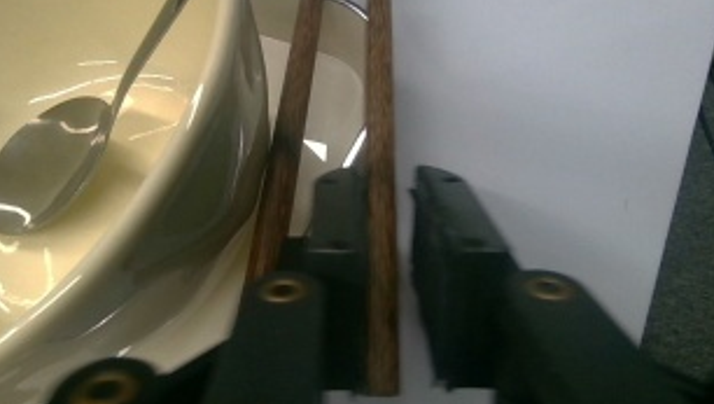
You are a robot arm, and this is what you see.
How far does point (360, 218) lie from the point of view of this shot?
A) 13.1 cm
B) 8.3 cm
Answer:
B) 8.3 cm
How far does point (87, 19) lie from the point of view of this shot?
A) 7.3 cm
B) 23.8 cm
C) 13.2 cm
D) 4.1 cm
Answer:
C) 13.2 cm
How far does point (201, 185) lie from the point of view of this shot?
A) 7.8 cm
B) 2.3 cm
C) 1.2 cm
D) 4.2 cm
Answer:
A) 7.8 cm
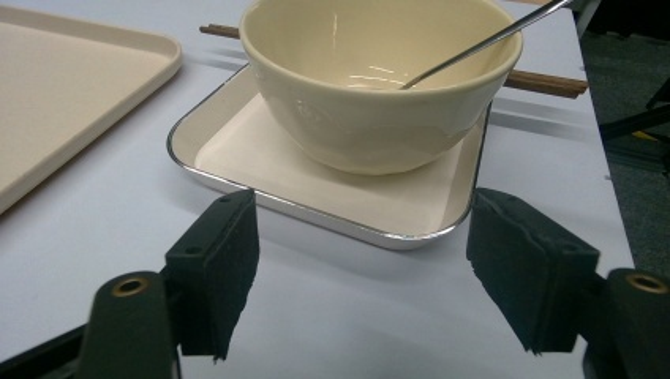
How far does the small square white plate at (237, 155) lie from the point of view of this shot?
A) 28.2 cm
B) 18.8 cm
Answer:
B) 18.8 cm
How far does the metal spoon at (474, 49) lie from the point of view of this shot?
A) 15.3 cm
B) 3.6 cm
C) 7.5 cm
Answer:
A) 15.3 cm
How far does point (583, 310) lie from the point of view of this shot?
A) 24.9 cm
B) 15.7 cm
C) 9.9 cm
D) 6.2 cm
Answer:
D) 6.2 cm
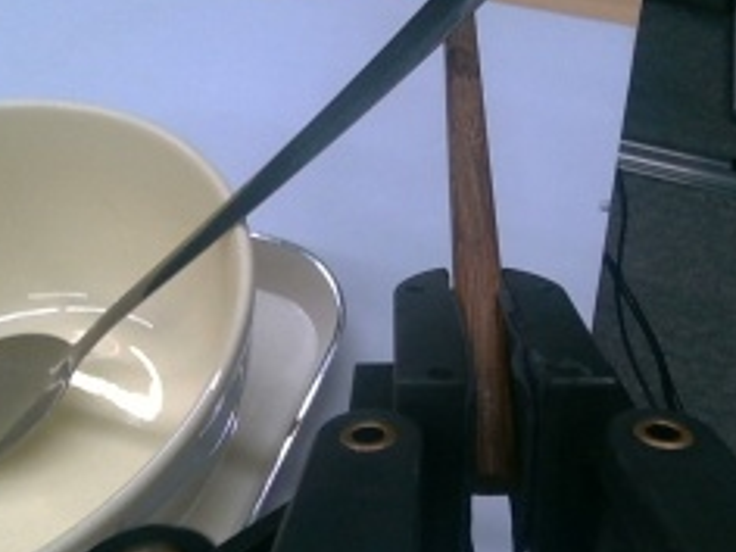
How far does point (668, 263) lie from the point of view of this shot?
A) 109.2 cm
B) 60.7 cm
Answer:
A) 109.2 cm
How far does the small white plate at (291, 332) lie from the point of view of this shot?
A) 20.7 cm
B) 37.5 cm
C) 11.5 cm
Answer:
A) 20.7 cm
How far does point (662, 247) lie from the point of view of this shot?
A) 111.5 cm
B) 185.4 cm
C) 67.0 cm
Answer:
A) 111.5 cm
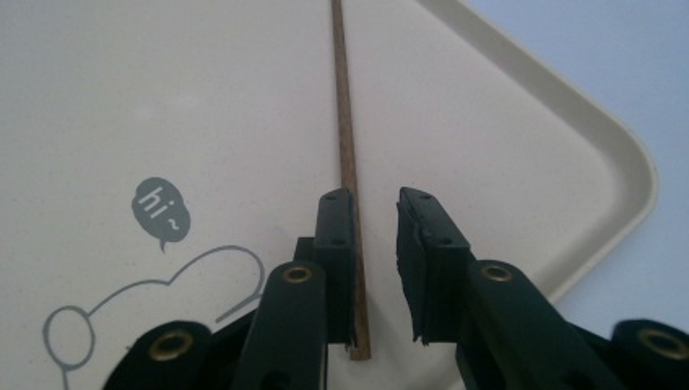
How far does point (151, 254) lie from the point of view of this shot?
A) 6.3 cm
B) 58.2 cm
C) 27.7 cm
D) 13.1 cm
Answer:
D) 13.1 cm
How far does the brown chopstick at (348, 163) lie from the point of view of this shot?
A) 52.2 cm
B) 28.2 cm
C) 15.2 cm
Answer:
C) 15.2 cm
How far does point (616, 46) lie from the point of view of this shot?
A) 94.5 cm
B) 20.0 cm
C) 43.5 cm
D) 9.2 cm
Answer:
B) 20.0 cm
